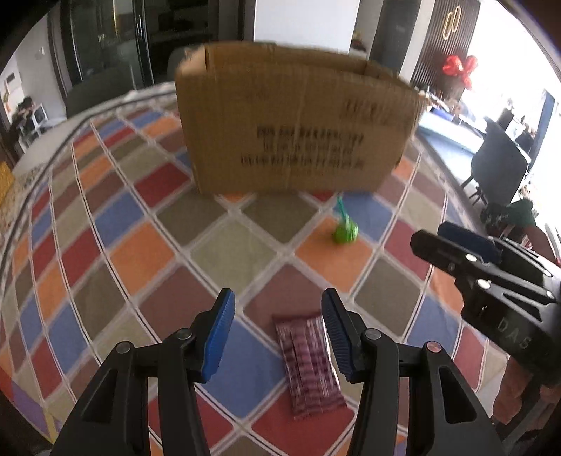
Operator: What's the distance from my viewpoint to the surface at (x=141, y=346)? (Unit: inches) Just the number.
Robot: 6.0
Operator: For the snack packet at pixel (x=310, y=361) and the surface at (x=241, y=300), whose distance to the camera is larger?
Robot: surface at (x=241, y=300)
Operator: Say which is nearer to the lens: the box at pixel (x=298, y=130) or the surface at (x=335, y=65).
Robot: box at pixel (x=298, y=130)
